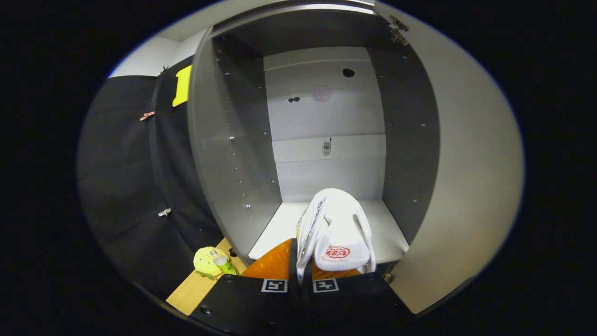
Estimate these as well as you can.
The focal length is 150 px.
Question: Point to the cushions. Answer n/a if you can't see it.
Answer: n/a

